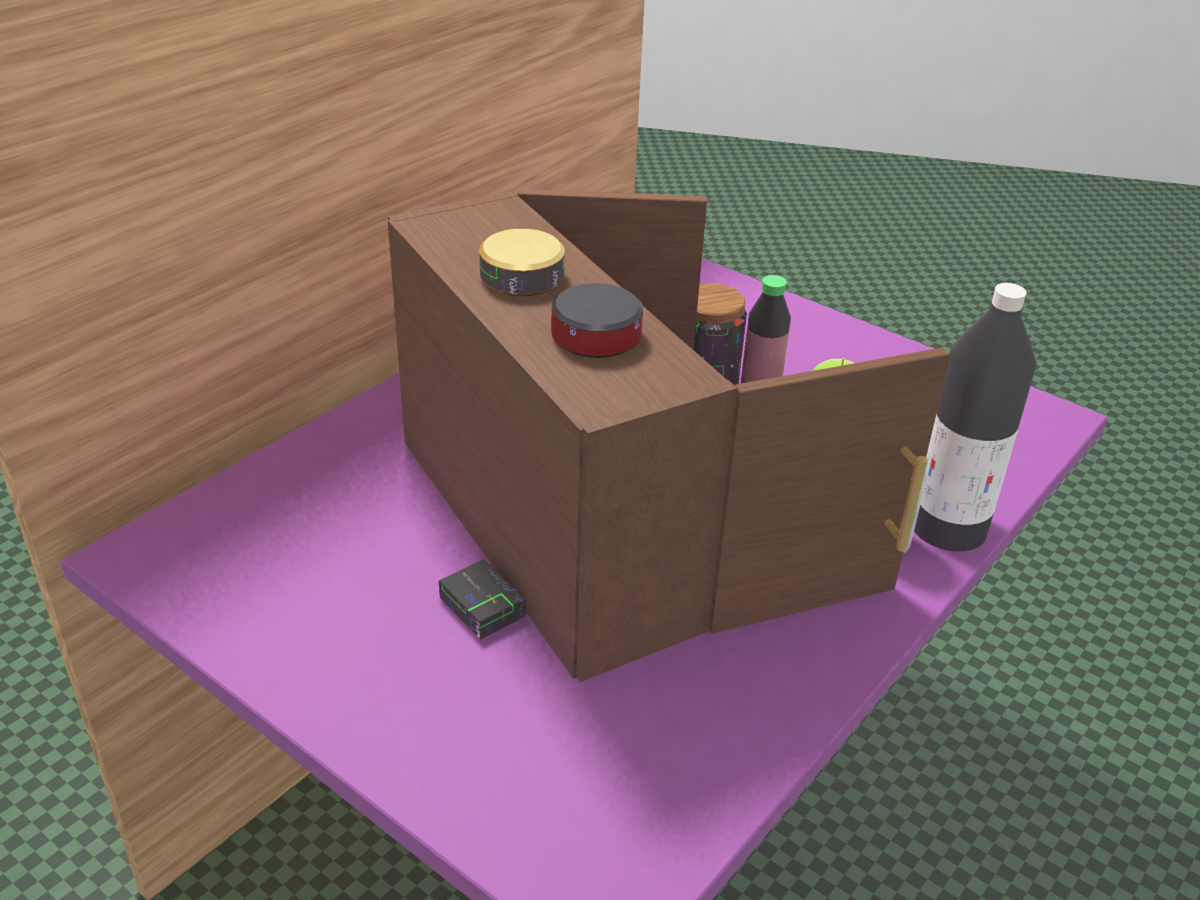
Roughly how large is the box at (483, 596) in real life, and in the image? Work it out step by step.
True span ≈ 6.2 cm
Edges: (461, 618), (503, 578)
Span in the image = sqrt((503 - 461)^2 + (618 - 578)^2) = 58 px
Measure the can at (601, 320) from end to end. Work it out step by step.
True span ≈ 8.3 cm
Edges: (551, 320), (642, 320)
Span in the image = 642 - 551 = 91 px
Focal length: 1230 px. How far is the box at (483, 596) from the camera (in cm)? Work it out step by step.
Depth = focal length * true span / span in the image = 1230 * 6.2 / 58 = 131.5 cm
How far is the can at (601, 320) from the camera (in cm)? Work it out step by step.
Depth = focal length * true span / span in the image = 1230 * 8.3 / 91 = 112.2 cm
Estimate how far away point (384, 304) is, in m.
1.618
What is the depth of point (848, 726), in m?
1.184
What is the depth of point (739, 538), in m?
1.196
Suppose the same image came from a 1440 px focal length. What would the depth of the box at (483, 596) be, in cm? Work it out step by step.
Depth = focal length * true span / span in the image = 1440 * 6.2 / 58 = 153.9 cm
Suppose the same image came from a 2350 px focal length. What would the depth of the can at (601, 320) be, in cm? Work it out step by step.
Depth = focal length * true span / span in the image = 2350 * 8.3 / 91 = 214.3 cm
